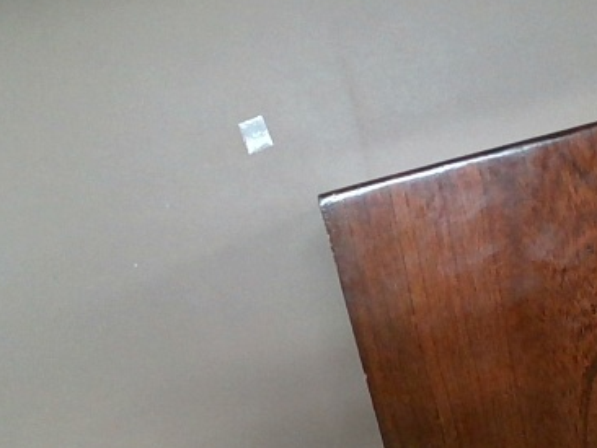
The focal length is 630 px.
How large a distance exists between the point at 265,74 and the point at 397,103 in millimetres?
123

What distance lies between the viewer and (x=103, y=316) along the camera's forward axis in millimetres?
615

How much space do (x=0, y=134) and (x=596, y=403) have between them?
1.839 feet

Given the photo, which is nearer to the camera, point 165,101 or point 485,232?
point 485,232

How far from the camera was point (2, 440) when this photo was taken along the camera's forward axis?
2.072 feet

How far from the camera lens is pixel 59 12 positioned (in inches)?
24.08

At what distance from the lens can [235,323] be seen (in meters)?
0.600

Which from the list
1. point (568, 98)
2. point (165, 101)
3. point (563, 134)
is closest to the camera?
point (563, 134)

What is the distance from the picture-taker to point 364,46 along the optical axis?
57.9 centimetres

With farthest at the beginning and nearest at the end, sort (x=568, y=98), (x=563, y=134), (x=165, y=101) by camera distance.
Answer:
(x=165, y=101), (x=568, y=98), (x=563, y=134)

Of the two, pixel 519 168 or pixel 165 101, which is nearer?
pixel 519 168

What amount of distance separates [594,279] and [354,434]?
30.8 cm

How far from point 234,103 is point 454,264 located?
302mm

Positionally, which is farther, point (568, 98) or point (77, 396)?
point (77, 396)

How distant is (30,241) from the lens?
622mm

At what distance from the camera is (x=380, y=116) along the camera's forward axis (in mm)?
579

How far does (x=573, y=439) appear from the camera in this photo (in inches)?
14.31

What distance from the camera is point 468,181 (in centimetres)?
36.7

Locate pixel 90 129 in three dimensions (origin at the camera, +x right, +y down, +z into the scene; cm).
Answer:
(-19.2, -8.7, 61.1)

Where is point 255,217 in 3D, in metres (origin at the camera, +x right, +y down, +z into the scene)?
(-0.039, -0.005, 0.595)

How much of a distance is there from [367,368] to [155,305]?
0.954ft

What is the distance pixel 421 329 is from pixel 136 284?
32.8cm

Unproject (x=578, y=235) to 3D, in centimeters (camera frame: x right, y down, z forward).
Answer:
(16.5, 0.7, 36.0)
